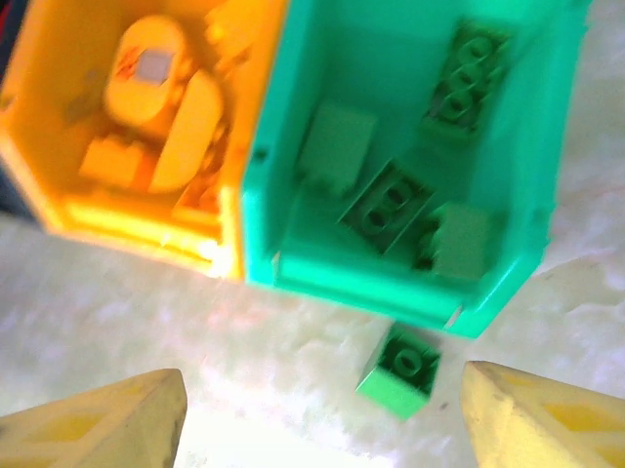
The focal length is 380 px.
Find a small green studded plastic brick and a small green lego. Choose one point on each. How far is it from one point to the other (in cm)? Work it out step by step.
Small green studded plastic brick: pixel (400, 370), depth ≈ 19.8 cm
Small green lego: pixel (394, 199), depth ≈ 20.5 cm
Difference across the image ≈ 9.0 cm
Depth difference = 20.5 - 19.8 = 0.7 cm
Distance = sqrt(difference across the image^2 + depth difference^2) = sqrt(9.0^2 + 0.7^2) = 9.0 cm
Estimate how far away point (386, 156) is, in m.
0.229
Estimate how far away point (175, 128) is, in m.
0.192
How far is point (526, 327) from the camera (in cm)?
21.4
